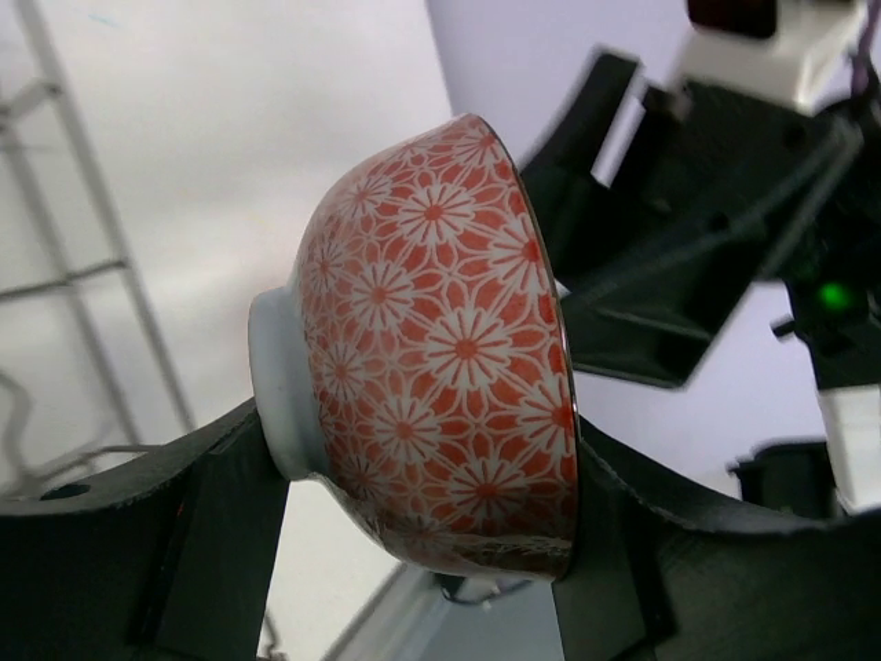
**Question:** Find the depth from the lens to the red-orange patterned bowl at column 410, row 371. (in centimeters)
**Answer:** 9.1 centimeters

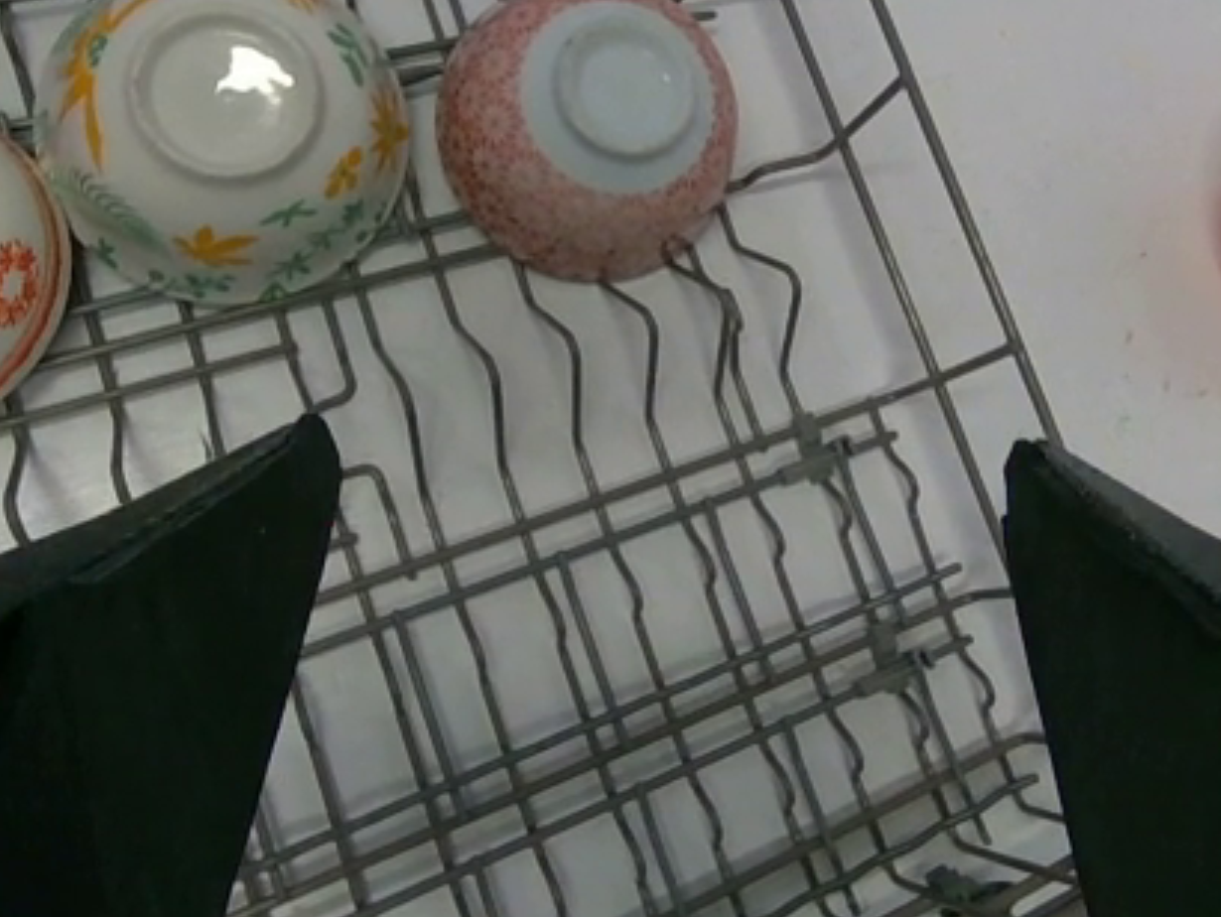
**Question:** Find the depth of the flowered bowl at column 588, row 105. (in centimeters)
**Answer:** 39.5 centimeters

